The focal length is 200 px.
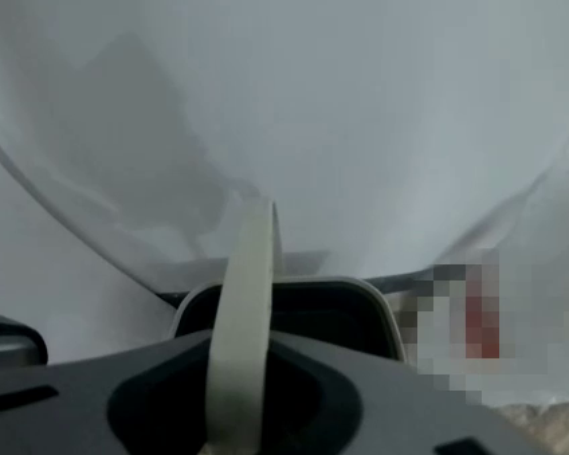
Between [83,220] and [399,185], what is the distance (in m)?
0.387

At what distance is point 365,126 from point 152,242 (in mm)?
283

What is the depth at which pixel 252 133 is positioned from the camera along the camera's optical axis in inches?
5.84

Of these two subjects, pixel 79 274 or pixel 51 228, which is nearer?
pixel 51 228

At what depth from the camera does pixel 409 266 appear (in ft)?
1.288

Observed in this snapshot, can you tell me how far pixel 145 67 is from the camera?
0.299 feet

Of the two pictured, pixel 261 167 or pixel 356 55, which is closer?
pixel 356 55

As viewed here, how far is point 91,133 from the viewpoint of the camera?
11.0 centimetres

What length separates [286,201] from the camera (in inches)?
8.48

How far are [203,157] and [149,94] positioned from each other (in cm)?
6.6

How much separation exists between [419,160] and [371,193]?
0.197 ft

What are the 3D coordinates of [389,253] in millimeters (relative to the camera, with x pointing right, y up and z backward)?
(178, -42, -336)

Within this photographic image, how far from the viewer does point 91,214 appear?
177mm

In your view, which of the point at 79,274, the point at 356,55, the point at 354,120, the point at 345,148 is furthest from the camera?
the point at 79,274

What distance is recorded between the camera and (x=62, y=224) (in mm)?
174

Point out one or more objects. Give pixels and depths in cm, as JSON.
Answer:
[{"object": "handle", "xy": [243, 329], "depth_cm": 8.3}]

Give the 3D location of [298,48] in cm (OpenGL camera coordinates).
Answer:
(1.5, 11.2, -10.6)

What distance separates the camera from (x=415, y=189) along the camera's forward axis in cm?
22.2
